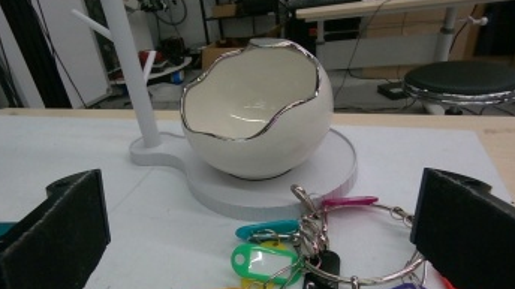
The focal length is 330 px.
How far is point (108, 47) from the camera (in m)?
2.68
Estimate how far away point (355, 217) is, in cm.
25.6
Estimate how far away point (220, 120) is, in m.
0.33
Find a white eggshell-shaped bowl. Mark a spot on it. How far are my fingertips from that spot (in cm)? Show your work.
Where the fingertips would meet: at (250, 187), depth: about 11.2 cm
White eggshell-shaped bowl: at (256, 105), depth: about 33.5 cm
Ahead = object depth - fingertip depth = 33.5 - 11.2 = 22.3 cm
Right of the fingertips: about 2.4 cm
Down from the fingertips: about -7.1 cm
Total distance = sqrt(ahead^2 + right^2 + down^2) = sqrt(22.3^2 + 2.4^2 + (-7.1)^2) = 23.5 cm
